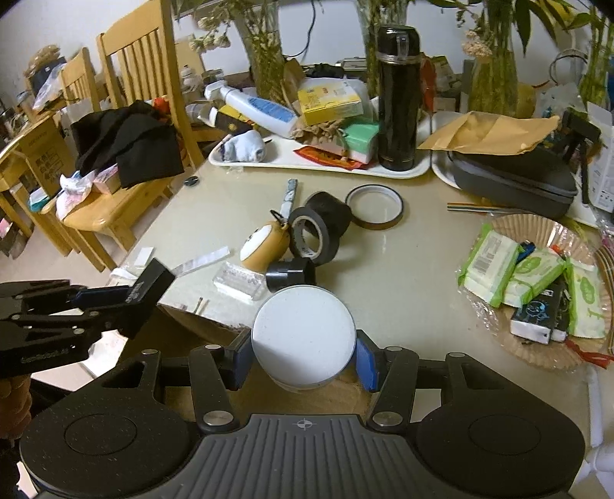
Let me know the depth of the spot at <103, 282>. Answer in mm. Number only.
1009

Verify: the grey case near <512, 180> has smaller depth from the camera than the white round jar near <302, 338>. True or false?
False.

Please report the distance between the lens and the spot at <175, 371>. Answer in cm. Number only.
7.9

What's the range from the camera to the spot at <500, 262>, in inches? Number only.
10.6

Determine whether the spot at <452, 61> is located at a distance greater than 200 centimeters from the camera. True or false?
False.

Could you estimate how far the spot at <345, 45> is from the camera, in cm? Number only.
85.8

